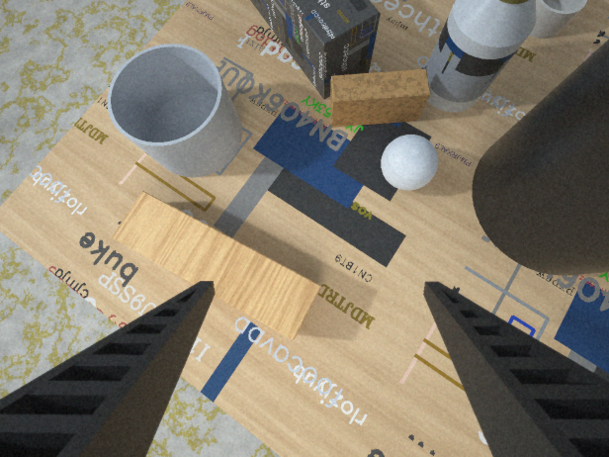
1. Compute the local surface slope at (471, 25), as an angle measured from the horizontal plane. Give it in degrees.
approximately 57 degrees
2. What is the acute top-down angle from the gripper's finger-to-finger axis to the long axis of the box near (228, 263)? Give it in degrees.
approximately 28 degrees
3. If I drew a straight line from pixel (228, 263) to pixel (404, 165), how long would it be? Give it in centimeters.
approximately 14.4 cm
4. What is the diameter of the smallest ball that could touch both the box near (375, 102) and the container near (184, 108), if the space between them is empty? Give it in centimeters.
approximately 7.9 cm
